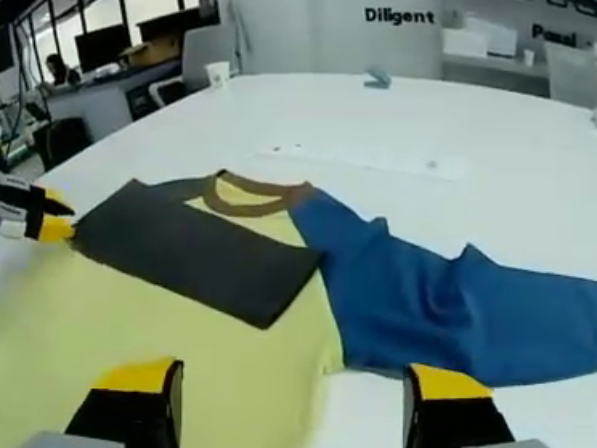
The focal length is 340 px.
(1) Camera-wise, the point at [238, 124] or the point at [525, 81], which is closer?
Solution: The point at [238, 124] is nearer the lens.
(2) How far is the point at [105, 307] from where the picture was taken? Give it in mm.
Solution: Maybe 264 millimeters.
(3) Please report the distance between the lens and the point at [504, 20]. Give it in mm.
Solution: Approximately 1782 millimeters.
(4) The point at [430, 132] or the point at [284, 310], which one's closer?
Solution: Should be the point at [284, 310].
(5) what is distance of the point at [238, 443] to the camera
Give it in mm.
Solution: Maybe 168 millimeters.
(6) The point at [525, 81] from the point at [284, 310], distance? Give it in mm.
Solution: About 2446 millimeters apart.
